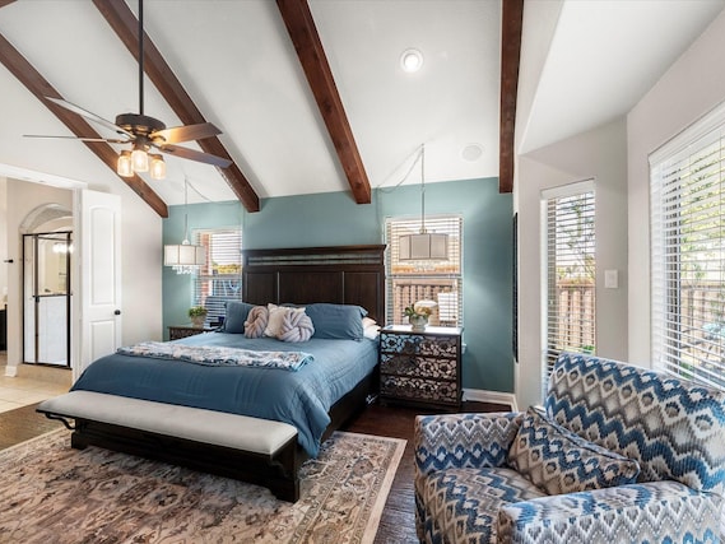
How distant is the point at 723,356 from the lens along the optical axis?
5.39 feet

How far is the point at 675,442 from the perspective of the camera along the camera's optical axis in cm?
137

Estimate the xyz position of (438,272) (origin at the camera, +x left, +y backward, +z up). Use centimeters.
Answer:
(-90, -442, 0)

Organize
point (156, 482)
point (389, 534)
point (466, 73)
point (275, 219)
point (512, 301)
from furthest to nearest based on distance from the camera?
point (275, 219)
point (512, 301)
point (466, 73)
point (156, 482)
point (389, 534)

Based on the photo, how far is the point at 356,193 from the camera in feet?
14.7

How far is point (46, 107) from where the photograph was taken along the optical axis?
4.03 meters

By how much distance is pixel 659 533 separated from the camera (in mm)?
1206

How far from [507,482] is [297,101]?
3.55 meters

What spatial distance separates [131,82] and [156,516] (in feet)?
13.0

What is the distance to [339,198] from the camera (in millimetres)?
4768

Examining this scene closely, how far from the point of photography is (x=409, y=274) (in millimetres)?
4507

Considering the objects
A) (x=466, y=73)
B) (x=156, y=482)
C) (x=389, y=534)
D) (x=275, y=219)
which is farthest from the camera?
(x=275, y=219)

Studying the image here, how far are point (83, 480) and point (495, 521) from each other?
103 inches

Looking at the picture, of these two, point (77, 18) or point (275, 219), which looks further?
point (275, 219)

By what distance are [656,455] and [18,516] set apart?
10.5 ft

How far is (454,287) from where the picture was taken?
437cm

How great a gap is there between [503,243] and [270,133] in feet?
9.38

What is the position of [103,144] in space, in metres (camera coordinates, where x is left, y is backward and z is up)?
(3.20, -4.52, 1.57)

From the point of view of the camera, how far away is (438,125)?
3.74 meters

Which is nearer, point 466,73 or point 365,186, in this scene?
point 466,73

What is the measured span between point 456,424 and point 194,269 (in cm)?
443

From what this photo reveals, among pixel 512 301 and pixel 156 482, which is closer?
pixel 156 482

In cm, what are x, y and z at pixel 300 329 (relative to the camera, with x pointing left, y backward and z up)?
(65, -385, -59)
